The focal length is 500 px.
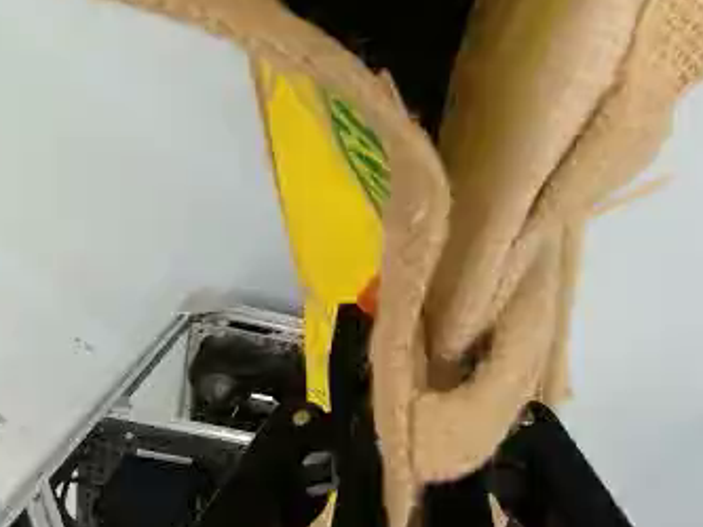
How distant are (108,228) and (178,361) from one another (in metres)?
0.240

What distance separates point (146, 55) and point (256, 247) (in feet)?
1.052

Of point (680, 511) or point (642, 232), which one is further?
point (680, 511)

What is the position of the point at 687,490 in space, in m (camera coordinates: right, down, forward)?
(0.619, 0.420, 0.910)

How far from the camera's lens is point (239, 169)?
2.545 ft

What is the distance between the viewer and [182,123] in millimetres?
760

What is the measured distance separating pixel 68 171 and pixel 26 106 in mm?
109

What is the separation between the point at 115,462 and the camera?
0.531 metres

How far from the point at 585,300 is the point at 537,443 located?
29.11 inches

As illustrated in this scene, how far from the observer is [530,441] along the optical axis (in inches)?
4.71

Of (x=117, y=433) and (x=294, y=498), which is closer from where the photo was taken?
(x=294, y=498)

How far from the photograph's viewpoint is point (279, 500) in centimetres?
12.1

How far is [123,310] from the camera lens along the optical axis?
2.950 feet

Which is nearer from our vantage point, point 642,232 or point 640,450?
point 642,232

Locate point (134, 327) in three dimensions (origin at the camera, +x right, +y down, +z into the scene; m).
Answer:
(-0.359, 0.104, 0.909)

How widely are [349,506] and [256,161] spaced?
69.9 centimetres

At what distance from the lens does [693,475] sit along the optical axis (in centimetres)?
89.6

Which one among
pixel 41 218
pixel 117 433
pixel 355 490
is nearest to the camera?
pixel 355 490

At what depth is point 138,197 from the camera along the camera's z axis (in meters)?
0.817

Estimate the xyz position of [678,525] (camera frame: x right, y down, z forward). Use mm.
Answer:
(623, 501, 946)

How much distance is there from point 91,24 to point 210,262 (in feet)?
1.258

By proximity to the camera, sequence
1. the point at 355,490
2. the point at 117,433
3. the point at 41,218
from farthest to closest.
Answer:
1. the point at 41,218
2. the point at 117,433
3. the point at 355,490

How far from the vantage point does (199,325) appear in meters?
0.774
